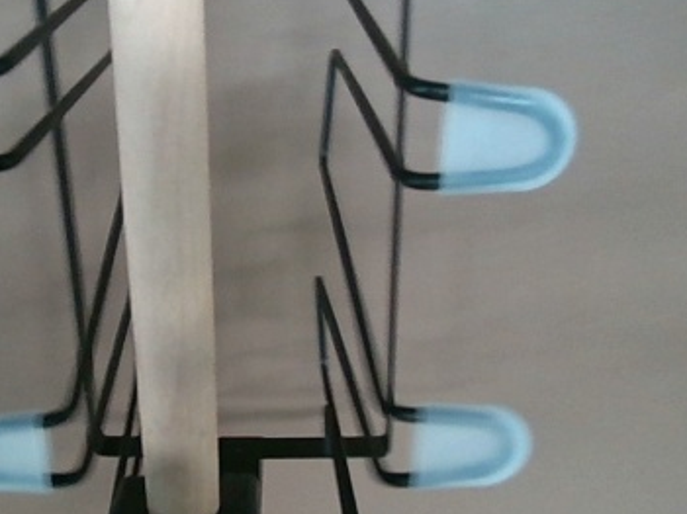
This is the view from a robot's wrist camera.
**Say the depth of the surface at <635, 251>.**
39.1 centimeters

**Quick sanity check: the surface at <310, 399> more than 64 centimeters out from the camera?**
no

**Looking at this photo, what's the depth of the surface at <71, 8>?**
31.5 centimeters

**Compute the depth of the surface at <625, 427> in camera coordinates.**
42.4 centimeters

**Quick one: the surface at <613, 397> or the surface at <282, 90>, which is farther out from the camera?**
the surface at <613, 397>

